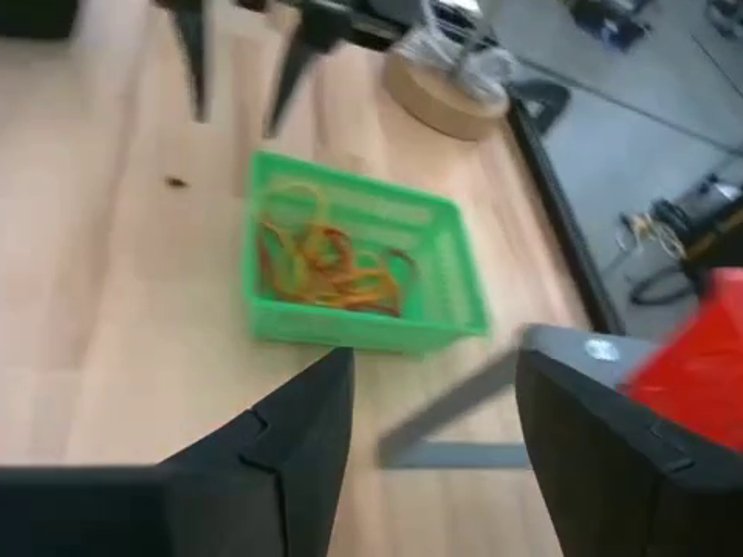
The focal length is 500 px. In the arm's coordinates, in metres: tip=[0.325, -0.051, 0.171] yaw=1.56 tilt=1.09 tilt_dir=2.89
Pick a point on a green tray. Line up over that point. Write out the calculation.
Green tray: pixel (404, 218)
Going straight down, the gripper lands at: (255, 541)
Gap right in the picture ~ 0.062 m
Gap up in the picture ~ 0.217 m
Picture right, in the arm's axes = (cos(yaw), sin(yaw)) = (cos(1.56), sin(1.56)) = (0.011, 1.000)
Picture up, in the arm's axes = (-sin(yaw), cos(yaw)) = (-1.000, 0.011)
Move = gap right * picture right + gap up * picture up = 0.062 * (0.011, 1.000) + 0.217 * (-1.000, 0.011) = (-0.216, 0.064) m
Goal = tip + move = (0.325, -0.051) + (-0.216, 0.064) = (0.109, 0.013) m
Distance to move = sqrt((-0.216)**2 + 0.064**2) = 0.225 m
Already lined up (within 0.02 m)? 0.225 >= 0.02, so no
